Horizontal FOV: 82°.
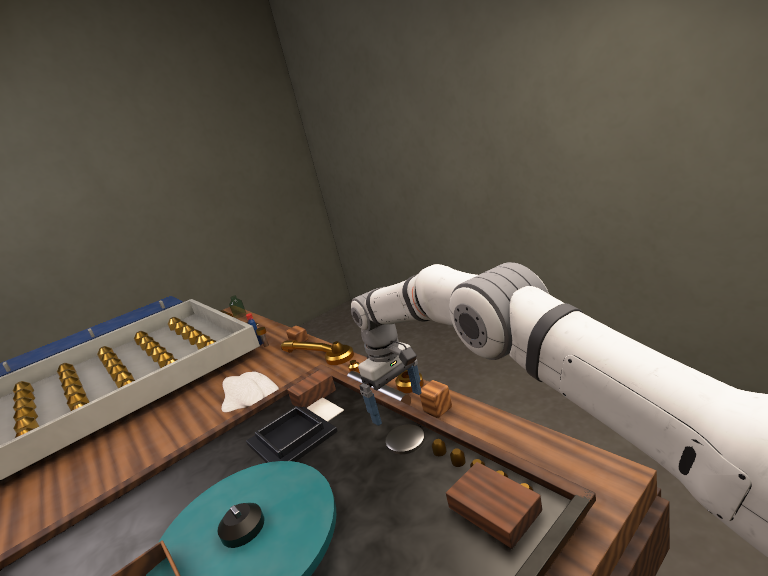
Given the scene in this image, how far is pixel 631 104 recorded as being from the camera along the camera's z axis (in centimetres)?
187.0

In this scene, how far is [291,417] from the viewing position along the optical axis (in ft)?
3.654

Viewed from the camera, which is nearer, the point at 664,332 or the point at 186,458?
the point at 186,458

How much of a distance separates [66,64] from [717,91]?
3393 mm

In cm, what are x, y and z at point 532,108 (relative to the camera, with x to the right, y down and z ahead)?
(74.2, -89.7, 219.6)

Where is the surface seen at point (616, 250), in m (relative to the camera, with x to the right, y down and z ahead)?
(1.144, -0.185, 2.162)

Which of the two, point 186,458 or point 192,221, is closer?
point 186,458

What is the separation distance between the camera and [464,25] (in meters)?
2.291

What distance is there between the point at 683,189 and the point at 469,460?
1.654m

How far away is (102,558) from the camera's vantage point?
2.774 ft

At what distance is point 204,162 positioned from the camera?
10.655 feet

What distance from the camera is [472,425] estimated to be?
1006 mm

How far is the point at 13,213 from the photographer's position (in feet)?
8.505

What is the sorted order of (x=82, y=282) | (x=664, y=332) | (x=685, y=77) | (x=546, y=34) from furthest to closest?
(x=82, y=282) → (x=664, y=332) → (x=546, y=34) → (x=685, y=77)

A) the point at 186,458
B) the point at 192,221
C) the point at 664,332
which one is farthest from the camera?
the point at 192,221

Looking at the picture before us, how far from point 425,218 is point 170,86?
198.9 centimetres

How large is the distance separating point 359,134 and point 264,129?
0.833 meters

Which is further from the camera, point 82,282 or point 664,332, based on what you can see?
point 82,282

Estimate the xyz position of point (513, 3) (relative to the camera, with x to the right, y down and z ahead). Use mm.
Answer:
(609, -1338, 2066)

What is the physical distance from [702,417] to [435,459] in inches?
24.56

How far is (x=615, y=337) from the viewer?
1.352 feet

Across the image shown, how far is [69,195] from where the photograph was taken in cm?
275.3

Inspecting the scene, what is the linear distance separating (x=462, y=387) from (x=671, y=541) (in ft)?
3.957
